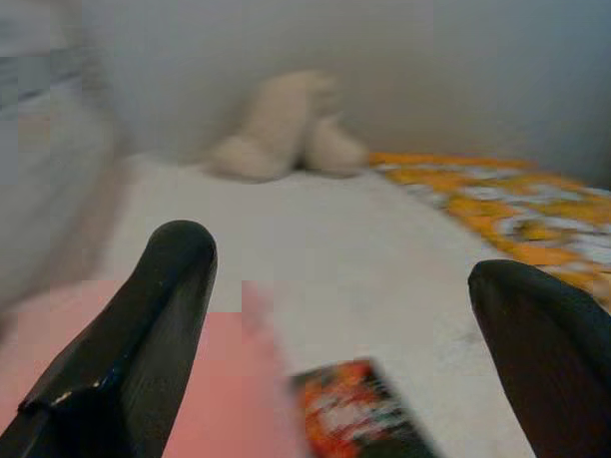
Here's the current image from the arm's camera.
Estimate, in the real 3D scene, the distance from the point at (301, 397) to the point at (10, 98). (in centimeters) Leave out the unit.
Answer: 52.4
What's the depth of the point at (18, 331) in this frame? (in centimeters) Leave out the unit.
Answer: 32.2
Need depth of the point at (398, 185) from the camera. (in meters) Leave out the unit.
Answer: 1.210
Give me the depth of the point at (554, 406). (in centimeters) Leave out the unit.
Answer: 7.1
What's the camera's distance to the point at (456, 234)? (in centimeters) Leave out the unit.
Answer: 91.1
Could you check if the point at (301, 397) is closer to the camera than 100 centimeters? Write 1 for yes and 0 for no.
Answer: 1
